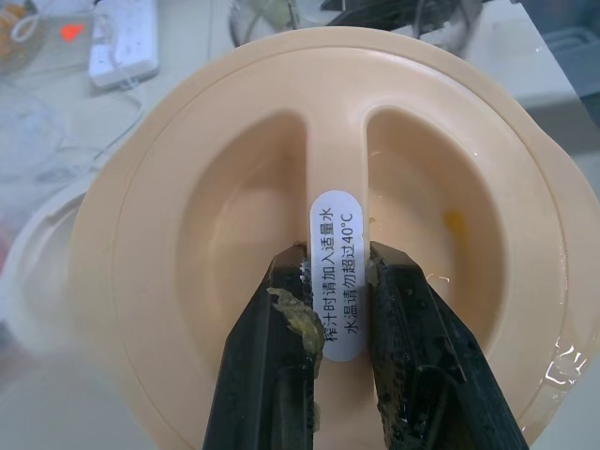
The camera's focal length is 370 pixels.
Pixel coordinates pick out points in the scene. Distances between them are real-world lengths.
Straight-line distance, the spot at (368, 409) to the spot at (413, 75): 9 centimetres.
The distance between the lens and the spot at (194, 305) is 10 centimetres.
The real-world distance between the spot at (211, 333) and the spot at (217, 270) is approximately 2 centimetres.
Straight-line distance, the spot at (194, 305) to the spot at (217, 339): 1 centimetre.
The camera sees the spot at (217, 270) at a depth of 11 centimetres.
